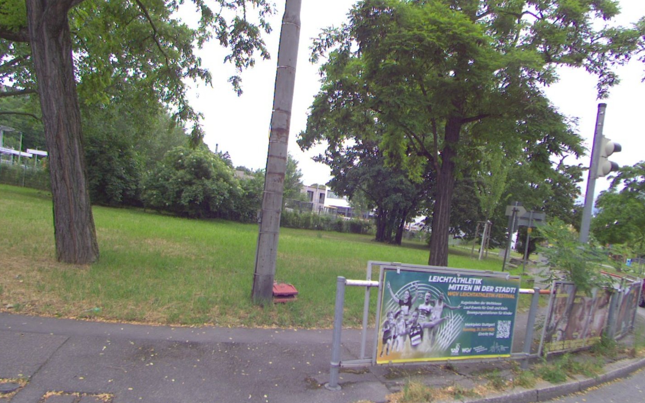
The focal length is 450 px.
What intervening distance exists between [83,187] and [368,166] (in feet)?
65.1

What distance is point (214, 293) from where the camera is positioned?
6502mm

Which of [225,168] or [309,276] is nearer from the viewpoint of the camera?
[309,276]

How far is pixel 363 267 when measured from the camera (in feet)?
41.3

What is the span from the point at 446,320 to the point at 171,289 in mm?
4051

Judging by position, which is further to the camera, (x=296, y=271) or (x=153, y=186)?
(x=153, y=186)

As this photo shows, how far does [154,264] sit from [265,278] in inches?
115

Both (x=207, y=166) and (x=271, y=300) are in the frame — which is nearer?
(x=271, y=300)

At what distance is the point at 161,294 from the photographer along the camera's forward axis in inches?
242

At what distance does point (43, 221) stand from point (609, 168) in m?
13.0

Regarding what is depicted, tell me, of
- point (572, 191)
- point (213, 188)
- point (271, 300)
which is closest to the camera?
point (271, 300)

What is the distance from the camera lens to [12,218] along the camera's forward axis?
12.0 metres

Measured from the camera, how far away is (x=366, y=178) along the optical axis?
25215 mm

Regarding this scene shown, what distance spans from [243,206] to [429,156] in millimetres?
16999

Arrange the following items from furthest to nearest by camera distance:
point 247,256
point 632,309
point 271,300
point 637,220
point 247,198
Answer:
point 637,220, point 247,198, point 247,256, point 632,309, point 271,300

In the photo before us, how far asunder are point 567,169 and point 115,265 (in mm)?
42367

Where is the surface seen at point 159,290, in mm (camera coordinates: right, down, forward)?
(-2354, 1237, 6385)

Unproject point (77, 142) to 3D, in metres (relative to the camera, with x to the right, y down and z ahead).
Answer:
(-3.79, -0.87, 7.06)

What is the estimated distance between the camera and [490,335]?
478 cm

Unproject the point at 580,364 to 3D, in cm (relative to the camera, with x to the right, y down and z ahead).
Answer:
(316, 192, 533)

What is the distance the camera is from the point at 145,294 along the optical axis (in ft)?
19.8

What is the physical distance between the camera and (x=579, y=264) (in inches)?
230

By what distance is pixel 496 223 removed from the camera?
30.5m
